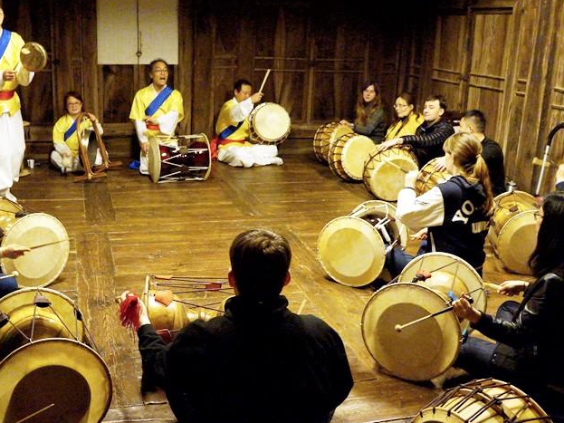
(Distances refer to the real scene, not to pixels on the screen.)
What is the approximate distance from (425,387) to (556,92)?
391 cm

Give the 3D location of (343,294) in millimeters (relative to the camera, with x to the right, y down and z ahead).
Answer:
(403, 549, 4324)

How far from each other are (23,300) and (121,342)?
2.44ft

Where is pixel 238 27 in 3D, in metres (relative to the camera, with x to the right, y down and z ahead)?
(-0.54, -2.28, 8.16)

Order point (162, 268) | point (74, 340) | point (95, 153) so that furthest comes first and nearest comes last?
point (95, 153), point (162, 268), point (74, 340)

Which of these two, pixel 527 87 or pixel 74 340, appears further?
pixel 527 87

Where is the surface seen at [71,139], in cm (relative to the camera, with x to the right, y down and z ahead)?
(-233, -80, 709)

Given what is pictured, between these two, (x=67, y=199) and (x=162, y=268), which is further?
(x=67, y=199)

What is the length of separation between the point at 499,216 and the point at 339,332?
78.4 inches

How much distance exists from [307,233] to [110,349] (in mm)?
2404

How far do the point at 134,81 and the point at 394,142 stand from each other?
11.2 ft

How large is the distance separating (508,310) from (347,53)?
19.2 ft

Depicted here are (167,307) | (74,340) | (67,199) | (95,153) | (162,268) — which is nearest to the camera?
(74,340)

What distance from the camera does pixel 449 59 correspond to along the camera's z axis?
7862mm

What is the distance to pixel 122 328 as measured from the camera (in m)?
3.63

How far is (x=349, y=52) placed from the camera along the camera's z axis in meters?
8.66

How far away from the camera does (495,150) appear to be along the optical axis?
205 inches

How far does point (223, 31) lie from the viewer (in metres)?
8.11

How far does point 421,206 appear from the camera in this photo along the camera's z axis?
363 cm

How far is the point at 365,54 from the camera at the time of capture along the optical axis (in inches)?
343

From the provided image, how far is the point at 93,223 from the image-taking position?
5369 mm

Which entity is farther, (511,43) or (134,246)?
(511,43)

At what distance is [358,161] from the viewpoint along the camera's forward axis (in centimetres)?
708
